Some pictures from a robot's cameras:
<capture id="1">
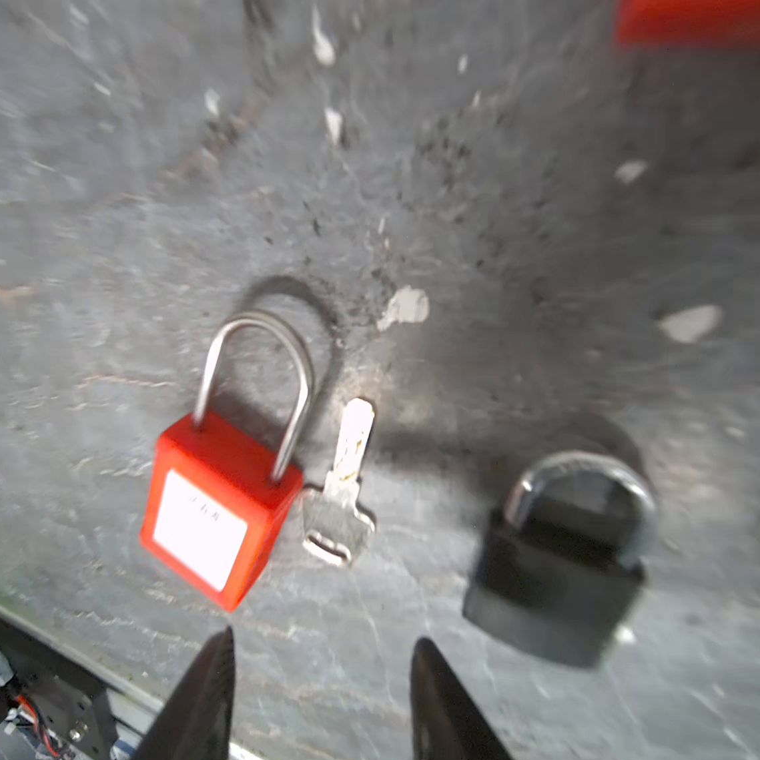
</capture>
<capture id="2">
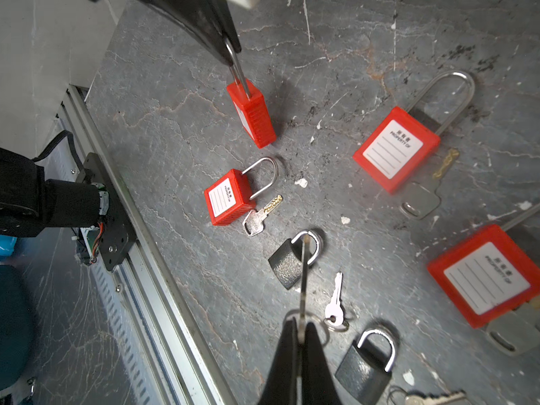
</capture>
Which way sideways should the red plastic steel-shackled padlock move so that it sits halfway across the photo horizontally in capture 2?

Left

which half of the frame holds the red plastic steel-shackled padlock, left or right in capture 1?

Left

